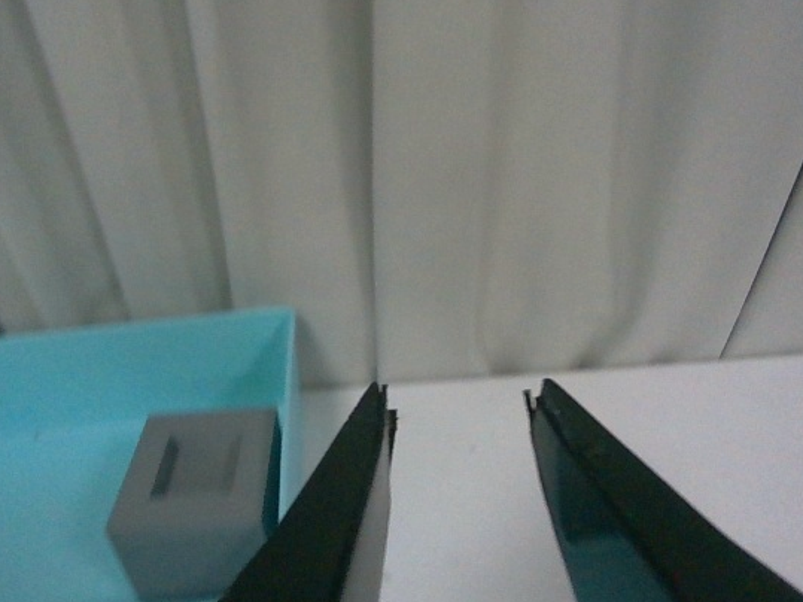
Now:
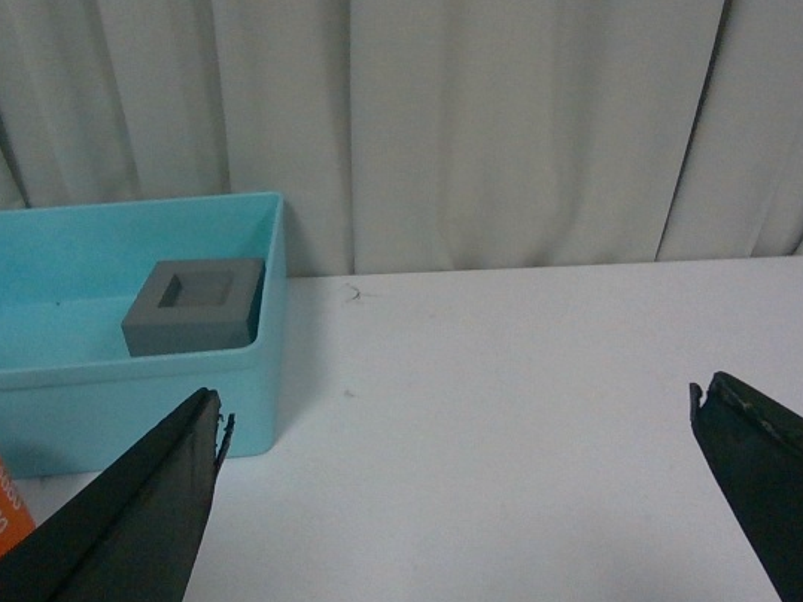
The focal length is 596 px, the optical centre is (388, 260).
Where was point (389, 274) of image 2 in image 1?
[418, 383]
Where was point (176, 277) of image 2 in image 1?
[172, 442]
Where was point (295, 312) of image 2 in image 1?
[313, 442]
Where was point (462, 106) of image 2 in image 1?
[506, 204]
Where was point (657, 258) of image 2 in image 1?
[724, 354]
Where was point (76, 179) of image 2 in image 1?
[48, 300]
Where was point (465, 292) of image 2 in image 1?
[509, 408]
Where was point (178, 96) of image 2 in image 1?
[164, 209]
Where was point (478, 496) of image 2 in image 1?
out of view
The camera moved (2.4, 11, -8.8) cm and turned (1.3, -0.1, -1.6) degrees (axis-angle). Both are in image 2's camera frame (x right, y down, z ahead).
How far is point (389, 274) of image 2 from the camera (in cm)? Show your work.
Same point in image 1: (418, 383)
Lens distortion: small
Without the rotation = (418, 383) rotated by (-1.3, 0.1, 1.6) degrees = (416, 398)
Disparity in y = 398 − 274 = 124 px
Pixels from centre = 398 − 260 = 138 px
Depth = (focal length × move down − pixels from centre × move ahead) ÷ disparity = (596 × 11 − 138 × (-8.8)) ÷ 124 = (6556 − (-1214.4)) ÷ 124 = 7770.4 ÷ 124 = 62.7 cm
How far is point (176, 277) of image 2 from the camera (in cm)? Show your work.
Same point in image 1: (172, 442)
Lens distortion: small
Without the rotation = (172, 442) rotated by (-1.3, 0.1, 1.6) degrees = (166, 451)
Disparity in y = 451 − 277 = 174 px
Pixels from centre = 451 − 260 = 191 px
Depth = (focal length × move down − pixels from centre × move ahead) ÷ disparity = (596 × 11 − 191 × (-8.8)) ÷ 174 = (6556 − (-1680.8)) ÷ 174 = 8236.8 ÷ 174 = 47.3 cm
